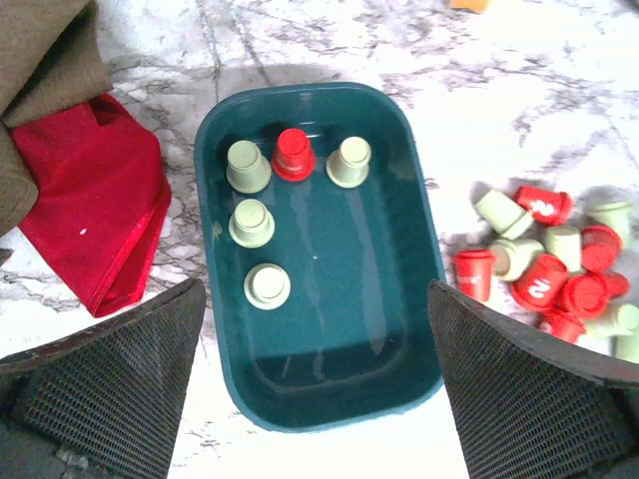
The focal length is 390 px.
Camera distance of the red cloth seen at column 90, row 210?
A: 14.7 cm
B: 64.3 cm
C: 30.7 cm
C
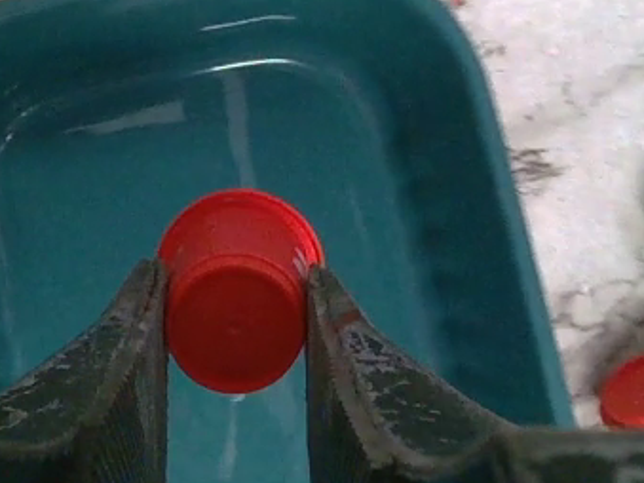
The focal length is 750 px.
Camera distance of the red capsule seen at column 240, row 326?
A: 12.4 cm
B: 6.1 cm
A
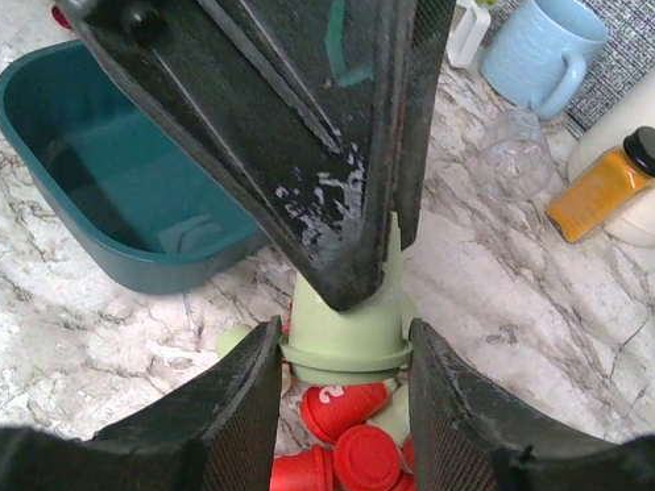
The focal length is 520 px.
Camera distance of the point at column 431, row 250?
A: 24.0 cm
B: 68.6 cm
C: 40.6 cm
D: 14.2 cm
C
